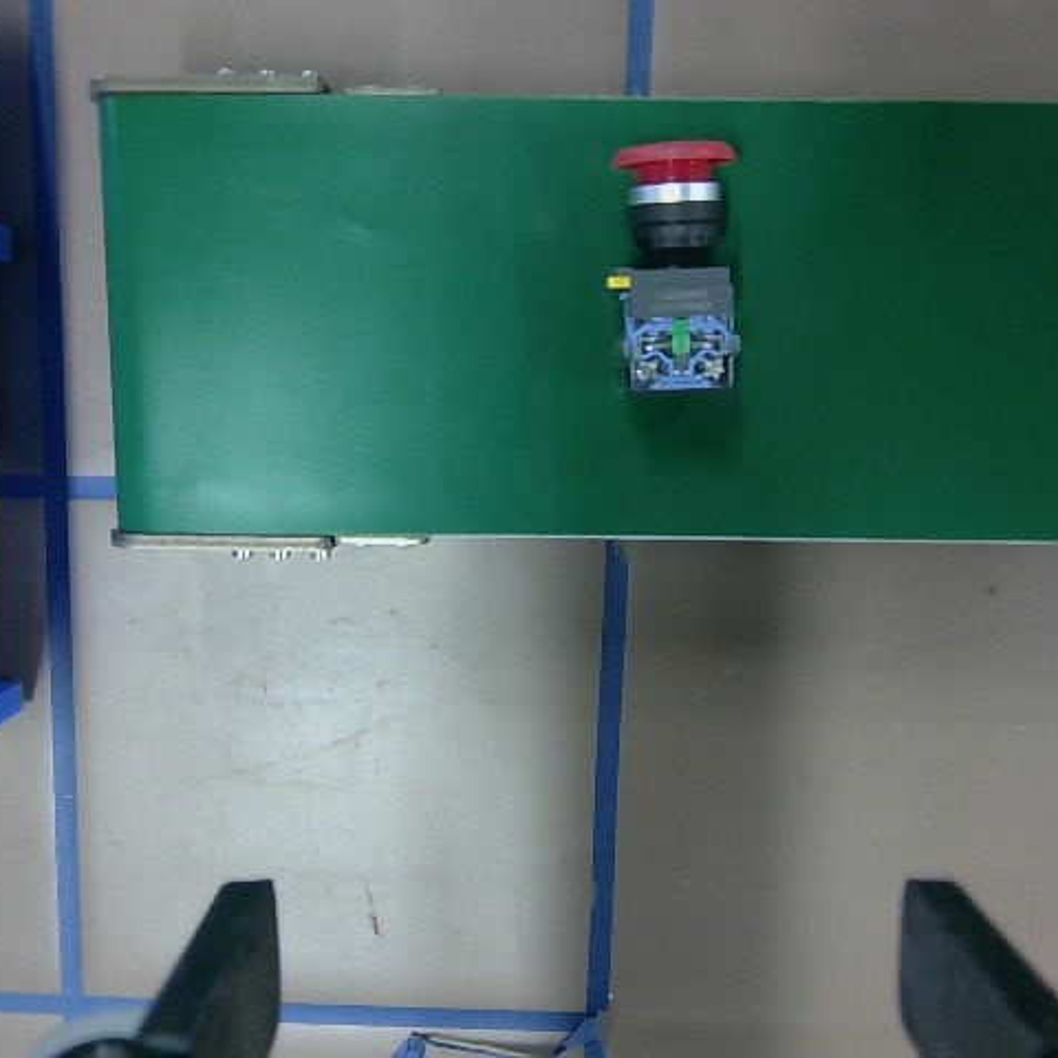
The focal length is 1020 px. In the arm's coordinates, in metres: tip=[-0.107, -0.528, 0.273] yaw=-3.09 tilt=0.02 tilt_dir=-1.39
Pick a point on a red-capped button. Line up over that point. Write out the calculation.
Red-capped button: at (673, 159)
Spot straight below the gripper: (555, 606)
Offset right in the image ≈ 0.042 m
Offset up in the image ≈ 0.164 m
Image right, in the arm's axes = (cos(yaw), sin(yaw)) = (cos(-3.09), sin(-3.09)) = (-0.999, -0.052)
Image up, in the arm's axes = (-sin(yaw), cos(yaw)) = (0.052, -0.999)
Move = offset right · image right + offset up · image up = 0.042 · (-0.999, -0.052) + 0.164 · (0.052, -0.999) = (-0.033, -0.166) m
Target = tip + move = (-0.107, -0.528) + (-0.033, -0.166) = (-0.140, -0.694) m
Distance to move = √((-0.033)² + (-0.166)²) = 0.169 m
Lined up to begin with (within 0.02 m)? 0.169 ≥ 0.02, so no
